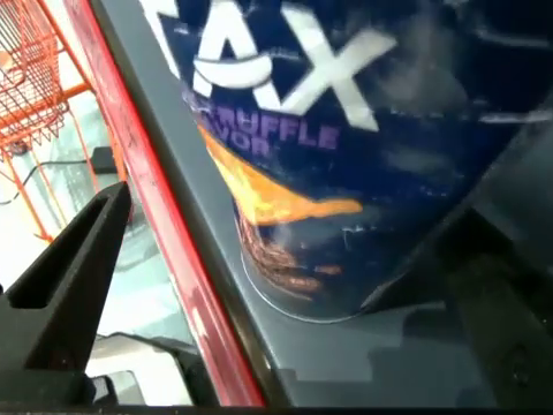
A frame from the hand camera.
Operator: How much distance separates the camera from the surface at (209, 318)? Reply in plain English.
Robot: From the lens, the surface at (209, 318) is about 177mm away.
Operator: How much distance separates the camera from the surface at (252, 272)? Reply in plain English.
Robot: From the lens, the surface at (252, 272) is about 179mm away.
Operator: How much distance separates the camera from the surface at (25, 356)? Reply in plain English.
Robot: From the lens, the surface at (25, 356) is about 63mm away.
Operator: How much distance separates the camera from the surface at (360, 380)? Reply in plain English.
Robot: From the lens, the surface at (360, 380) is about 163mm away.
